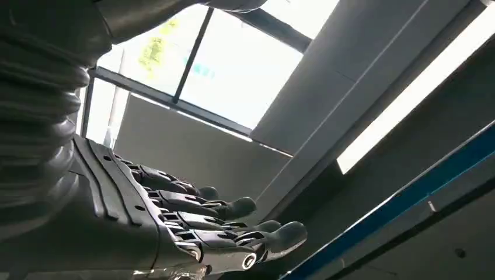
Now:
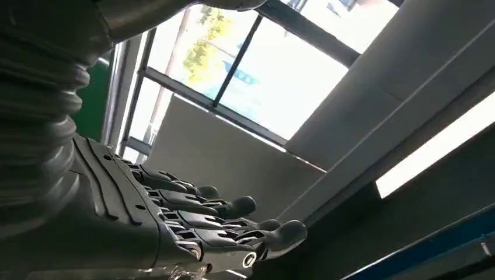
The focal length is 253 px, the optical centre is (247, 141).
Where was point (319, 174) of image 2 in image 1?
[286, 159]
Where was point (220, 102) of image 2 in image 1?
[181, 98]
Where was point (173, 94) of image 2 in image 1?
[130, 94]
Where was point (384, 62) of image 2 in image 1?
[334, 45]
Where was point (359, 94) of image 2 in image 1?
[315, 78]
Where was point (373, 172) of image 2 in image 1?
[335, 152]
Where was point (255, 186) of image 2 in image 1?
[226, 178]
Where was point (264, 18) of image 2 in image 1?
[215, 9]
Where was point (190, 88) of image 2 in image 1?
[147, 86]
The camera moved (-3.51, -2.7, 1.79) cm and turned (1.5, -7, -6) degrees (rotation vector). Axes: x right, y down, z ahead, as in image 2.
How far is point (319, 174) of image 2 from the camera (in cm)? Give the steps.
Same point in image 1: (286, 159)
Lens distortion: small
Corrected for the turn = (286, 159) rotated by (-1.5, 7, 6) degrees = (316, 172)
Shift in x = 316 - 319 = -3 px, too small to triangulate
Depth by eye: about 333.3 cm
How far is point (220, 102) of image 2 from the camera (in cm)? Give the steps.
Same point in image 1: (181, 98)
Lens distortion: small
Corrected for the turn = (181, 98) rotated by (-1.5, 7, 6) degrees = (218, 101)
Shift in x = 218 - 220 = -2 px, too small to triangulate
Depth by eye: about 315.8 cm
